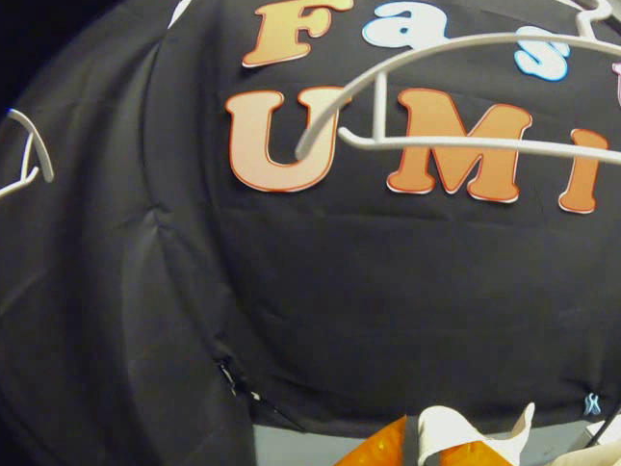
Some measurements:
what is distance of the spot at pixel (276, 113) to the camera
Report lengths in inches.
The camera is 29.8 inches from the spot at pixel (276, 113).
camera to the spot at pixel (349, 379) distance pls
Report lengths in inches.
Close to 37.6 inches.
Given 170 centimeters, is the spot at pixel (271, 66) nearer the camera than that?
yes
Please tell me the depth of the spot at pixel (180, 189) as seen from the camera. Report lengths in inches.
The depth is 34.1 inches.
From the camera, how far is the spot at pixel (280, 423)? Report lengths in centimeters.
About 112.4 centimeters from the camera.
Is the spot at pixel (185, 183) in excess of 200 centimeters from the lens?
no
